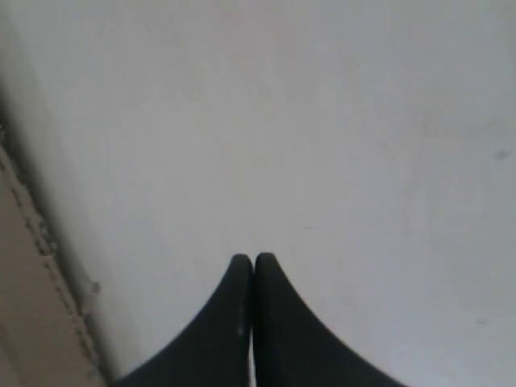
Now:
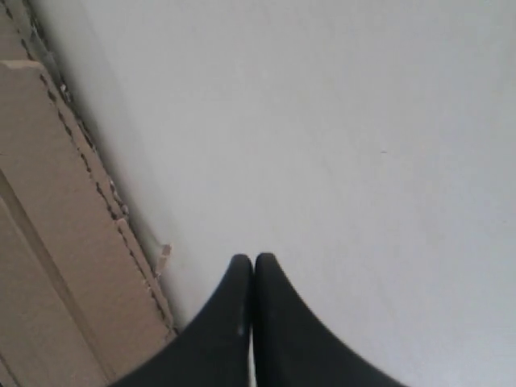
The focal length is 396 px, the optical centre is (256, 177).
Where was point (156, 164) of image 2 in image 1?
[90, 205]
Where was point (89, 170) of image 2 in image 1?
[19, 205]
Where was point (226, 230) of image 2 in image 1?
[156, 275]
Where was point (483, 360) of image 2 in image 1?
out of view
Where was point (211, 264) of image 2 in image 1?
[140, 305]
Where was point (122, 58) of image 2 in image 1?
[61, 99]
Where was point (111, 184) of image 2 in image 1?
[41, 221]
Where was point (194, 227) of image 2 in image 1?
[125, 269]
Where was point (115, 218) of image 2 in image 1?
[43, 253]
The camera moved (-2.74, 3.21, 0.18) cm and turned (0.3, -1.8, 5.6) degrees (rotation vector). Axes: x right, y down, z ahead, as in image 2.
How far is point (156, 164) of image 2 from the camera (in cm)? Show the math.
In image 1: (90, 205)
Lens distortion: small
Without the rotation = (90, 205) rotated by (-0.3, 1.8, -5.6) degrees = (108, 222)
Disparity in y = 222 - 164 = 58 px
Pixels from centre = 222 - 177 = 45 px
Depth = (focal length * move down - pixels from centre * move ahead) / disparity = (396 * 3.21 - 45 * 0.18) / 58 = (1271.16 - 8.1) / 58 = 1263.06 / 58 = 21.8 cm
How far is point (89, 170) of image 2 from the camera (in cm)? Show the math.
In image 1: (19, 205)
Lens distortion: small
Without the rotation = (19, 205) rotated by (-0.3, 1.8, -5.6) degrees = (39, 229)
Disparity in y = 229 - 170 = 59 px
Pixels from centre = 229 - 177 = 52 px
Depth = (focal length * move down - pixels from centre * move ahead) / disparity = (396 * 3.21 - 52 * 0.18) / 59 = (1271.16 - 9.36) / 59 = 1261.8 / 59 = 21.4 cm
